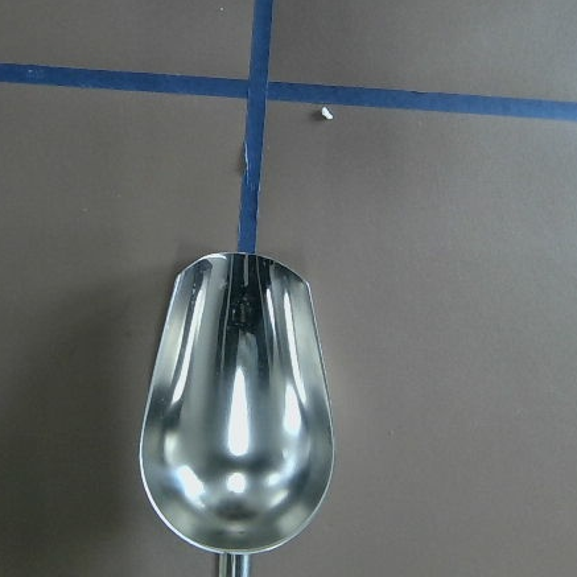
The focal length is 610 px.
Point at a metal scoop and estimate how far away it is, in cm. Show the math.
Pixel: (238, 437)
Opposite edges: (145, 415), (329, 415)
Size in pixels = 329 - 145 = 184 px
True size ≈ 9.5 cm
Distance = focal length × true size / size in pixels = 610 × 9.5 / 184 = 31.5 cm
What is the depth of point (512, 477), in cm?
34.8
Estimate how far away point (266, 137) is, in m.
0.334
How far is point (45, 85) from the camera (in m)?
0.330
